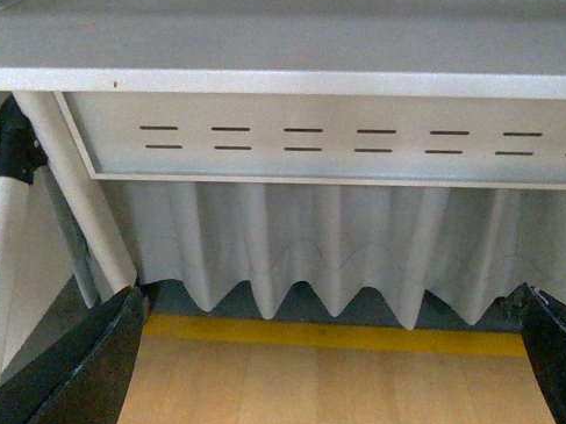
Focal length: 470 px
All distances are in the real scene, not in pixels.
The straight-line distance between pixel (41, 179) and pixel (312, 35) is 0.461 meters.
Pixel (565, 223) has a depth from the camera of 0.716 meters.
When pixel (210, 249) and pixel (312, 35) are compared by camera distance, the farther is pixel (210, 249).
